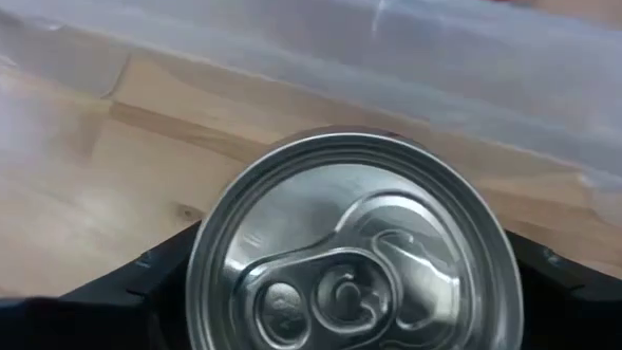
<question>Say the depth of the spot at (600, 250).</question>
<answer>167 mm</answer>
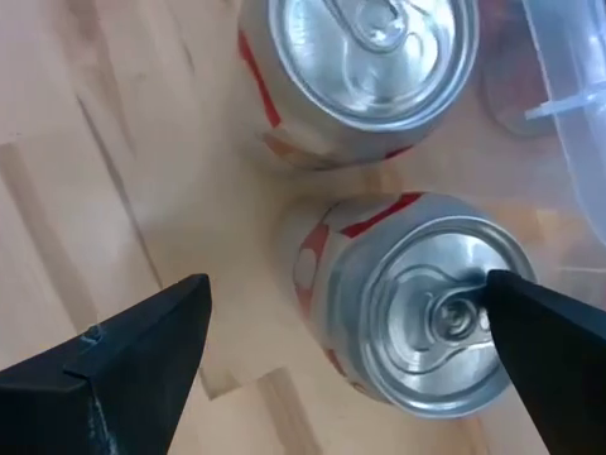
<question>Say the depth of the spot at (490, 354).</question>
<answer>107 mm</answer>
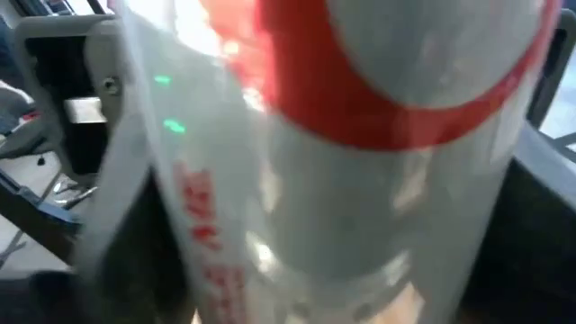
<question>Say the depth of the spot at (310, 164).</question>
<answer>49 mm</answer>
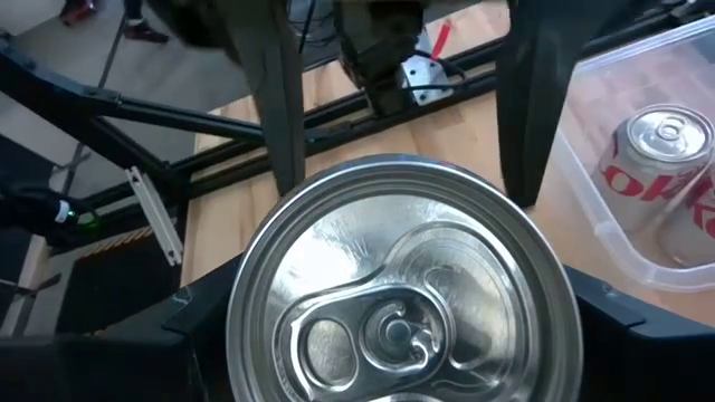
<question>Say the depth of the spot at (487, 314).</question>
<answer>71 mm</answer>
